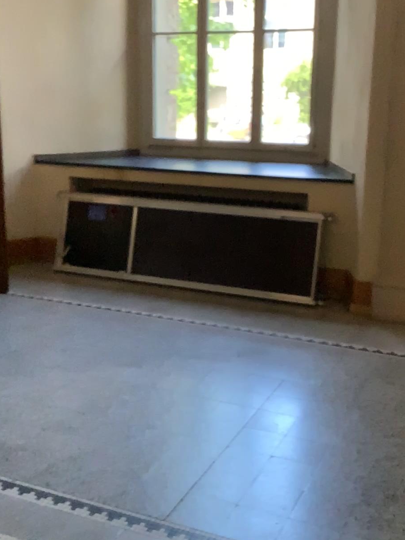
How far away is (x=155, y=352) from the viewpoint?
4172 mm

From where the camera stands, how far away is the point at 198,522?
2.57 metres

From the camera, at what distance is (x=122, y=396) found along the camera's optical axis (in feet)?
11.8

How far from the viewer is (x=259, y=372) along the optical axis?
390cm

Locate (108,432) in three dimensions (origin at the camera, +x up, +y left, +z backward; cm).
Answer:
(-72, 42, -321)

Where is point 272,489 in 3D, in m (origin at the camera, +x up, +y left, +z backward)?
(-0.84, -0.27, -2.78)

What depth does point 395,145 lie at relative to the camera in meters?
4.57

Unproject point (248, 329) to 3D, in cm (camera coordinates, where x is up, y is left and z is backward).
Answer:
(-38, -30, -459)

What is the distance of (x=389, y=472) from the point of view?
290 centimetres

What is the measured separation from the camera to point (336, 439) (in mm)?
3169

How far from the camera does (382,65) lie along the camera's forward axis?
4566 millimetres

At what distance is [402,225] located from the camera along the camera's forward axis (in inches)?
183
